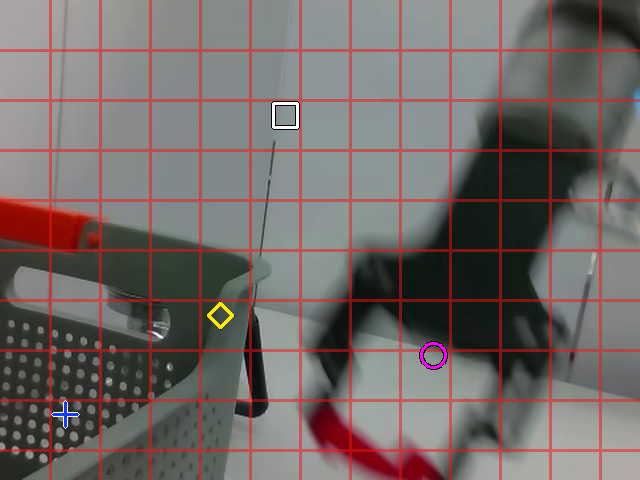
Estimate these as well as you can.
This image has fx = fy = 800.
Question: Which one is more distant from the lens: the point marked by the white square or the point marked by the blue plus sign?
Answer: The point marked by the white square.

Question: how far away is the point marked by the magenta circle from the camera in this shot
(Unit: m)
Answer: Roughly 0.909 meters.

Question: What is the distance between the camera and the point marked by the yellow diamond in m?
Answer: Roughly 0.351 meters.

